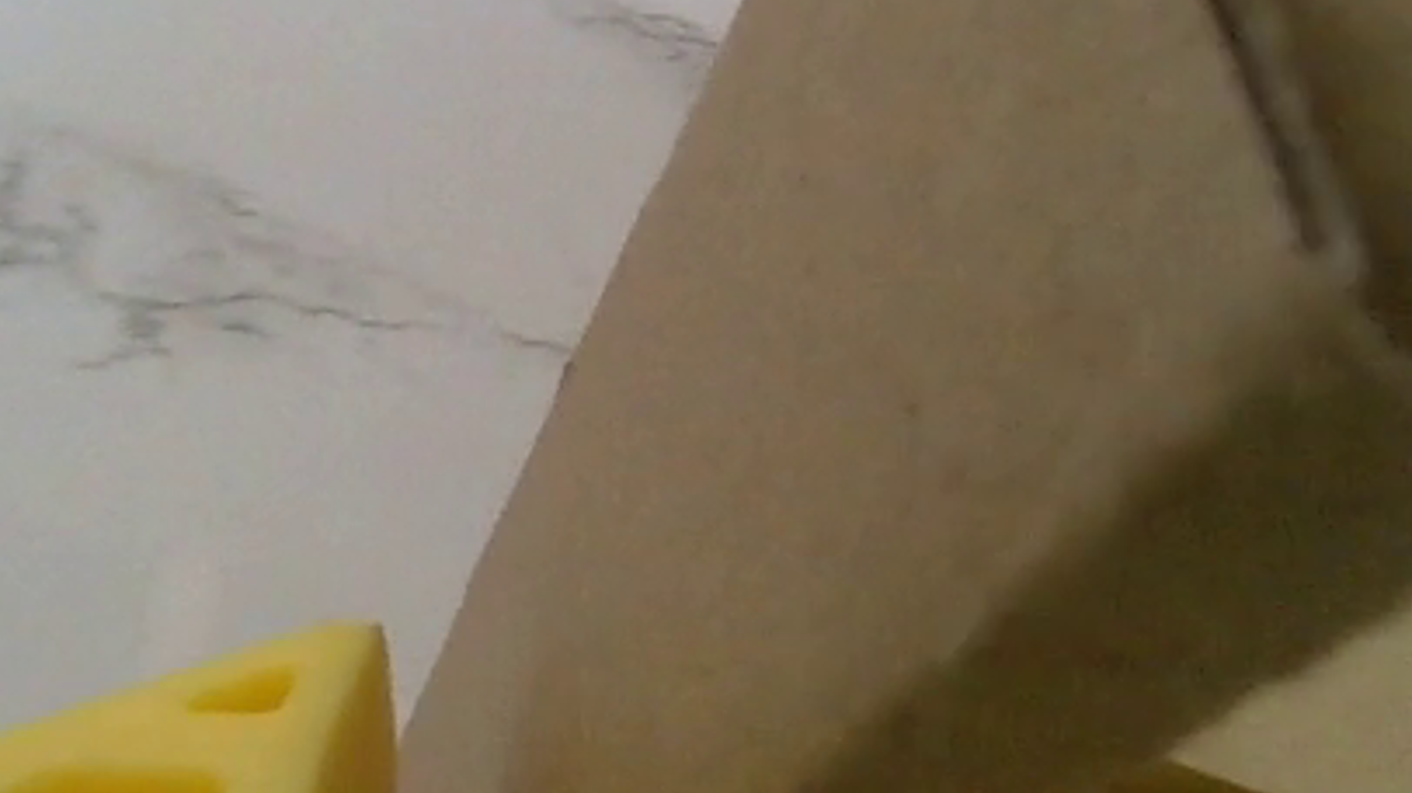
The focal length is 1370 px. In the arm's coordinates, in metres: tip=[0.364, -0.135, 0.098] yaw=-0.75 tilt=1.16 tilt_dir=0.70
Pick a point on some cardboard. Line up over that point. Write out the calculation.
Cardboard: at (1149, 206)
Spot straight below the gripper: (558, 696)
Gap right in the picture ≈ 0.001 m
Gap up in the picture ≈ -0.004 m
Picture right, in the arm's axes = (cos(yaw), sin(yaw)) = (cos(-0.75), sin(-0.75)) = (0.732, -0.682)
Picture up, in the arm's axes = (-sin(yaw), cos(yaw)) = (0.682, 0.732)
Move = gap right × picture right + gap up × picture up = 0.001 × (0.732, -0.682) + (-0.004) × (0.682, 0.732) = (-0.002, -0.004) m
Goal = tip + move = (0.364, -0.135) + (-0.002, -0.004) = (0.362, -0.139) m
Distance to move = √((-0.002)² + (-0.004)²) = 0.004 m
Lined up to begin with (within 0.02 m)? 0.004 < 0.02, so yes
